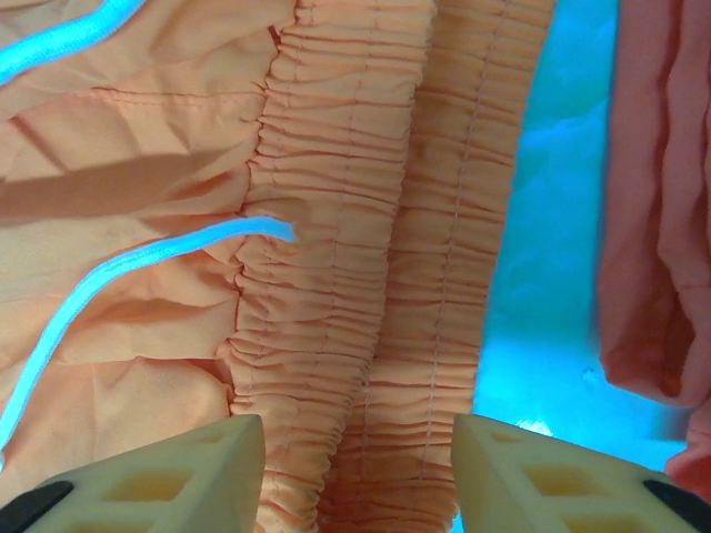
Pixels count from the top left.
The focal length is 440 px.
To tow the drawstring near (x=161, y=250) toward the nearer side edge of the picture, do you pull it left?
yes

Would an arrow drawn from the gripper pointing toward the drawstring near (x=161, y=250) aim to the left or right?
left

